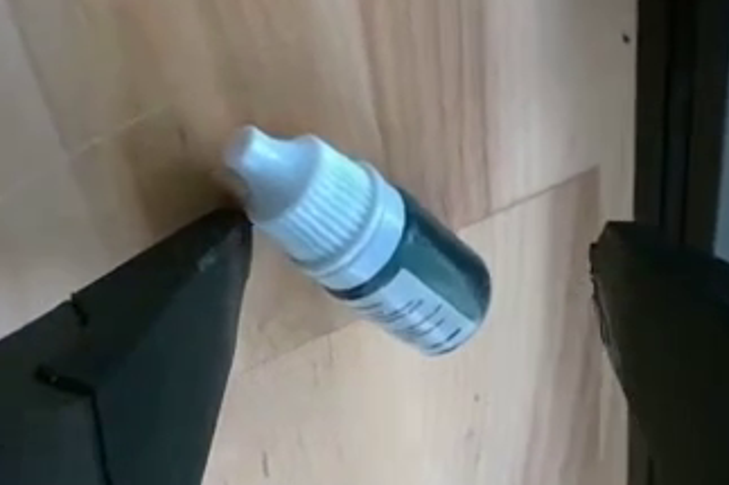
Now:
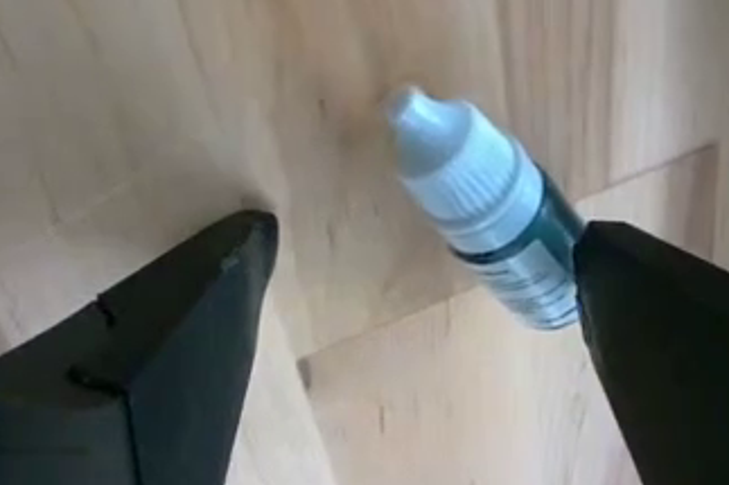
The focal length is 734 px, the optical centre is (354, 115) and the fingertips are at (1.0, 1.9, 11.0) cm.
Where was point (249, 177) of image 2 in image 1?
[104, 214]
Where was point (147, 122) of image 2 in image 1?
out of view
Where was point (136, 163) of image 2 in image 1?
out of view
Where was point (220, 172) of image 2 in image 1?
[72, 208]
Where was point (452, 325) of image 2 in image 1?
[335, 360]
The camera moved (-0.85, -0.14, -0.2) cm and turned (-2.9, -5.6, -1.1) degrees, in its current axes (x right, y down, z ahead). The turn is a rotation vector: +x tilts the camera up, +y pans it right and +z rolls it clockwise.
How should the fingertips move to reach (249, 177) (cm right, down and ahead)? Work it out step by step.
Same point in image 1: (104, 214)
Lens distortion: small
With the camera's turn undone = (104, 214) rotated by (2.9, 5.6, 1.1) degrees = (181, 170)
Shift in x = 181 − 249 = -68 px
Pixels from centre = 181 − 354 = -173 px
Depth = (focal length × move right − pixels from centre × move ahead) ÷ shift = (734 × (-0.85) − (-173) × (-0.2)) ÷ (-68) = (-623.9 − 34.6) ÷ (-68) = -658.5 ÷ (-68) = 9.7 cm
Right of the camera = (x − centre x) × depth ÷ focal length = (249 − 354) × 9.7 ÷ 734 = -1.4 cm
Down from the camera = (y − centre y) × depth ÷ focal length = (177 − 115) × 9.7 ÷ 734 = 0.8 cm
From the fingertips = (right, down, depth) − fingertips = (-1.4, 0.8, 9.7) − (1.0, 1.9, 11.0) = (-2.4, -1.1, -1.3) cm
If I closed now, would that point be between the fingertips? maybe
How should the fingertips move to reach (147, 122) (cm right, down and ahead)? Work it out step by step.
Same point in image 1: out of view, so can't triangulate
Depth by eye ≈ 9.0 cm
Right of the camera = (x − centre x) × depth ÷ focal length = (147 − 354) × 9.0 ÷ 734 = -2.5 cm
Down from the camera = (y − centre y) × depth ÷ focal length = (122 − 115) × 9.0 ÷ 734 = 0.1 cm
From the fingertips = (right, down, depth) − fingertips = (-2.5, 0.1, 9.0) − (1.0, 1.9, 11.0) = (-3.5, -1.8, -2.0) cm
If I closed now, would that point be between the fingertips? no
